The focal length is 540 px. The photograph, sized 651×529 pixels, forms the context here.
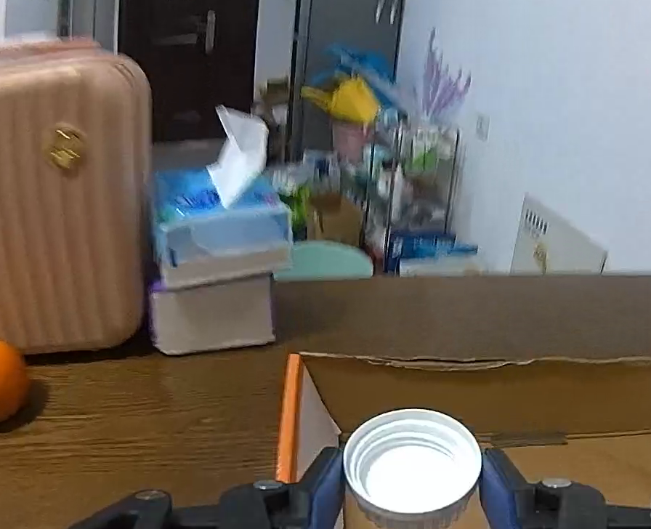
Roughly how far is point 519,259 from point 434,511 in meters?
1.50

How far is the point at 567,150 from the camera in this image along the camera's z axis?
1.30 meters

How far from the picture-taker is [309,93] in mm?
2691

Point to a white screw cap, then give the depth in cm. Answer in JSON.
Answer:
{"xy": [413, 469], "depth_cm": 14.1}

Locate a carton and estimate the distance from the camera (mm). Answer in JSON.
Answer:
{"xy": [514, 400], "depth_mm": 329}

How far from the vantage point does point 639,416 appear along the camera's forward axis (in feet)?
1.11

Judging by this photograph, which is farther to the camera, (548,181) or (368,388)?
(548,181)

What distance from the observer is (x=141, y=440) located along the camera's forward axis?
33.9cm

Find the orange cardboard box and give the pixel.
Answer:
(562, 467)

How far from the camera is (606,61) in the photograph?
111.2 centimetres

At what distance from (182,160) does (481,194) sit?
2.94 meters

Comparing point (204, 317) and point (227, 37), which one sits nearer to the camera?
point (204, 317)

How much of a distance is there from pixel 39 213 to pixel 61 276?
0.169ft

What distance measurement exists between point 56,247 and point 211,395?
161 millimetres

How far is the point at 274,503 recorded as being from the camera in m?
0.10

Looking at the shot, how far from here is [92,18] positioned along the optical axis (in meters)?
3.41

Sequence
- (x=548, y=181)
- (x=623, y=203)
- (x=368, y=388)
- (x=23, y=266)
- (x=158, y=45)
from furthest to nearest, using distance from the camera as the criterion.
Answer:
(x=158, y=45) > (x=548, y=181) > (x=623, y=203) > (x=23, y=266) > (x=368, y=388)

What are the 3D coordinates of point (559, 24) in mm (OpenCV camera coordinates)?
(611, -686, 1301)

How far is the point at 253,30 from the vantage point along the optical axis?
4197 mm

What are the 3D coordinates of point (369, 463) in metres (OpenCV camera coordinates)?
(0.011, 0.055, 0.144)
